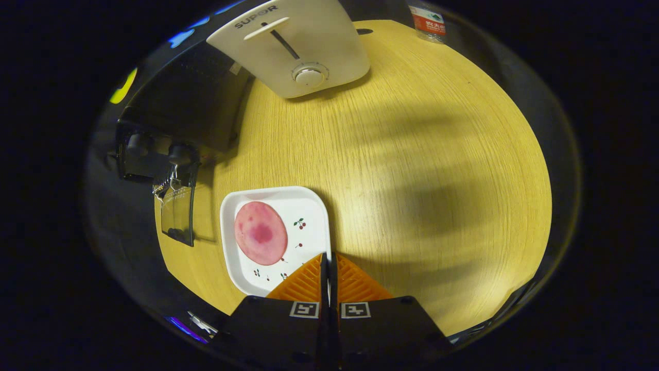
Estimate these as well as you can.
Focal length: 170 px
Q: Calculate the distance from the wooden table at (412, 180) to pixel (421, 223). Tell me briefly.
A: I get 4.2 centimeters.
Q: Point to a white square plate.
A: (309, 206)
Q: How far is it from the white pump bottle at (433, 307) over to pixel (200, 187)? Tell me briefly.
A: The camera can't see the white pump bottle from here.
